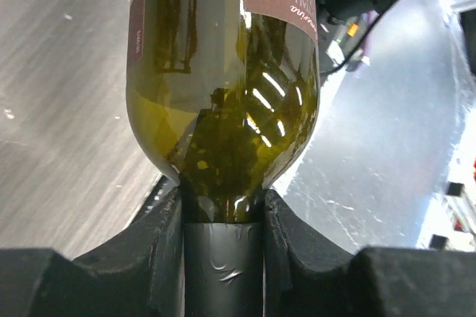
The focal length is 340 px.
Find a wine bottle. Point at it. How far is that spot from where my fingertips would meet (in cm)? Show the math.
Where the fingertips would meet: pixel (221, 194), depth ≈ 14.9 cm
Wine bottle: pixel (223, 53), depth ≈ 10.3 cm
Forward = object depth − fingertip depth = 10.3 − 14.9 = -4.6 cm
Right of the fingertips ≈ 0.1 cm
Down from the fingertips ≈ -4.8 cm
Total distance = √(forward² + right² + down²) = √((-4.6)² + 0.1² + (-4.8)²) = 6.6 cm
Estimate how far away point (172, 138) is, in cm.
10.8
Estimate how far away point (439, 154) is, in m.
0.62
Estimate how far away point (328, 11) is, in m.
0.39
